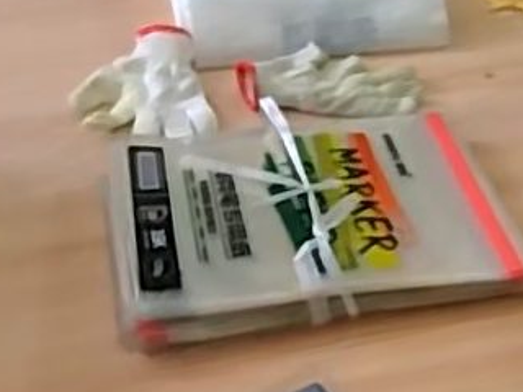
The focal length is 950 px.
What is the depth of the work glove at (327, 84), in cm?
100.4
